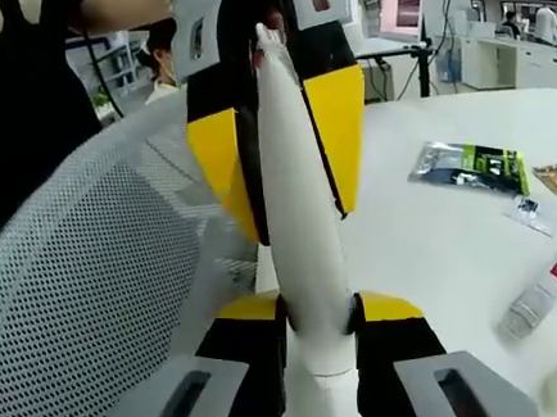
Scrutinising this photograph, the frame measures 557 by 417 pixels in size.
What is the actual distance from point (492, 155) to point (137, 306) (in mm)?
456

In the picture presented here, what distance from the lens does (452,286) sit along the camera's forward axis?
17.9 cm

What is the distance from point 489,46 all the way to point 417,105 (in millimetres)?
3433

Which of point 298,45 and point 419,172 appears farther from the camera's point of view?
point 419,172

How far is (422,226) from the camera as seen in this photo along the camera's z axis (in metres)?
0.243

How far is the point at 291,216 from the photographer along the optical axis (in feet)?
0.279

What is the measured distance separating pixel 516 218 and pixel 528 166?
5.23 inches

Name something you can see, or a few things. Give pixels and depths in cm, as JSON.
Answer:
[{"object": "white tube", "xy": [297, 239], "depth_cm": 8.6}, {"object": "table", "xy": [453, 239], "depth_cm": 21.6}]

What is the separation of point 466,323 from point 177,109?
357mm

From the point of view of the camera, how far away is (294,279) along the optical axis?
0.298ft

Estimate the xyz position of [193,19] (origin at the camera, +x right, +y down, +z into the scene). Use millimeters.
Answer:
(-45, -87, 102)

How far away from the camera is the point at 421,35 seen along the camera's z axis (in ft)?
1.726

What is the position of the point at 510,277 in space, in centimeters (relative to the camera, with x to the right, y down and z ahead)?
(18.6, 6.6, 15.9)

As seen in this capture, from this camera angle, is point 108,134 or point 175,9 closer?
point 175,9

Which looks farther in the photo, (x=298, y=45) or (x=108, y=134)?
(x=108, y=134)

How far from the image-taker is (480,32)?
220.9 cm

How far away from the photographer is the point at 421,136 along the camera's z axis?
15.62 inches

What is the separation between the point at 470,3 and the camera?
260.6cm
